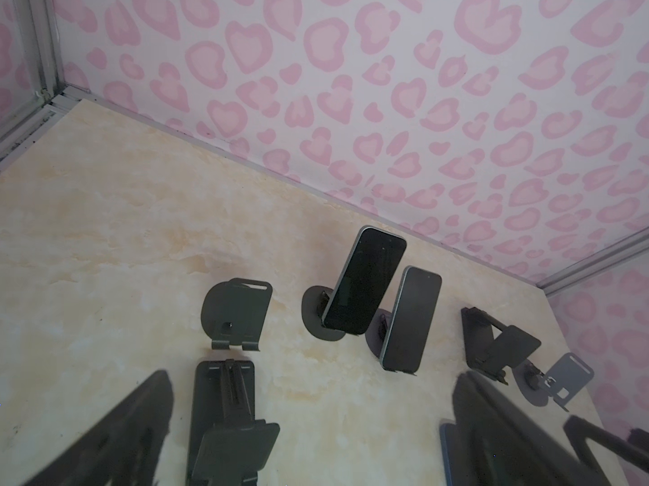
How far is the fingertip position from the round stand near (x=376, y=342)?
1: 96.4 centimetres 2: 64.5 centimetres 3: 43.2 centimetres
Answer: 3
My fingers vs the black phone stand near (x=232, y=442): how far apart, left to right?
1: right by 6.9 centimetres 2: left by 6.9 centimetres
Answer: 2
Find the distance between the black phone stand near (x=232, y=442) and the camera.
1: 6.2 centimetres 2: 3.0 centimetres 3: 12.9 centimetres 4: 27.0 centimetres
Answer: 4
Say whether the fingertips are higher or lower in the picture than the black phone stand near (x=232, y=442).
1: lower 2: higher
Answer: 2
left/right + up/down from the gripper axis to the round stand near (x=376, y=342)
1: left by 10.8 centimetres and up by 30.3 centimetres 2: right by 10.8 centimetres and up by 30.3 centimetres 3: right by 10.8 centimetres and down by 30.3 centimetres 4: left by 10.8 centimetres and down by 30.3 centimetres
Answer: 3
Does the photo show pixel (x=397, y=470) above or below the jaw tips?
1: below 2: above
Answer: 1
